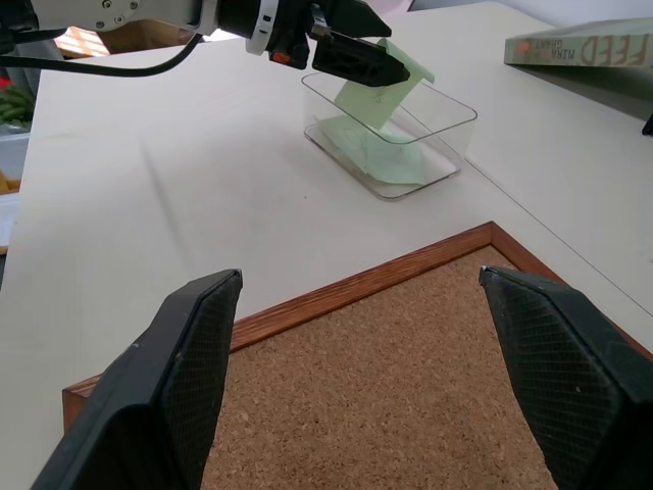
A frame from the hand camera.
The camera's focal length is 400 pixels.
Estimate the true distance between point <141, 250> and point <411, 69>. (Unit: centimeters)
24.3 centimetres

Given 20 centimetres, is point <141, 250> nearer the camera than that?
nope

the depth at point <533, 54> in centimeters?
53.5 centimetres

